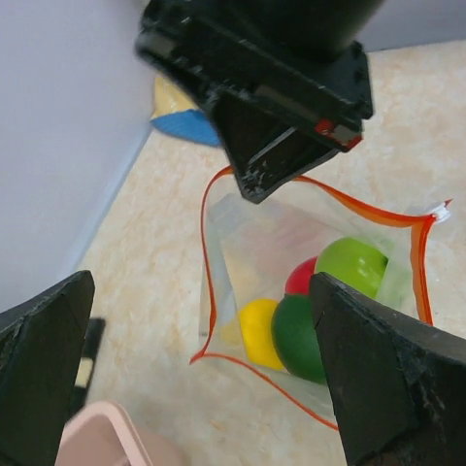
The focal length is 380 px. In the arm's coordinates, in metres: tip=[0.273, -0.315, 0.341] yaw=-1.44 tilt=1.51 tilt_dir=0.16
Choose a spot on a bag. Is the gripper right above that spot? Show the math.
Bag: at (253, 243)
Going straight down, the gripper lands at: (357, 421)
Offset right in the image ≈ -0.085 m
Offset up in the image ≈ 0.235 m
Image right, in the arm's axes = (cos(yaw), sin(yaw)) = (cos(-1.44), sin(-1.44)) = (0.130, -0.991)
Image up, in the arm's axes = (-sin(yaw), cos(yaw)) = (0.991, 0.130)
Move = offset right × image right + offset up × image up = -0.085 × (0.130, -0.991) + 0.235 × (0.991, 0.130) = (0.222, 0.115) m
Goal = tip + move = (0.273, -0.315) + (0.222, 0.115) = (0.495, -0.200) m
Distance to move = √(0.222² + 0.115²) = 0.250 m
Lined up (within 0.02 m)? 0.250 ≥ 0.02, so no
